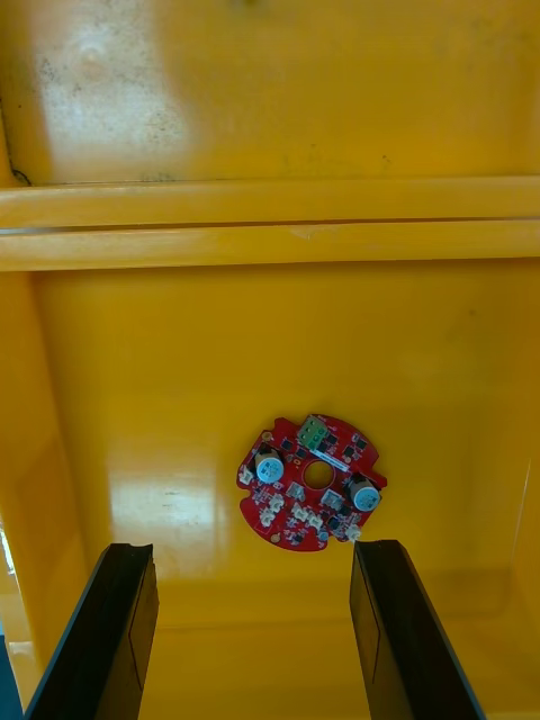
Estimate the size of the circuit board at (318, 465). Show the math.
Real size ≈ 9.0 cm
Endpoints: (275, 545), (343, 422)
Size in pixels = √((343 - 275)² + (545 - 422)²) = 141 px
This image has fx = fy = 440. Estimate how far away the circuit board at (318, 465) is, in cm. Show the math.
Distance = focal length · real size / size in pixels = 440 · 9.0 / 141 = 28.1 cm
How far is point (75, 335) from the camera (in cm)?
25.3
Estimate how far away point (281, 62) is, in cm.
21.4
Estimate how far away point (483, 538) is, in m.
0.30
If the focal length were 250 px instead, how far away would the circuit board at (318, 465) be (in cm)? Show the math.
Distance = focal length · real size / size in pixels = 250 · 9.0 / 141 = 16.0 cm
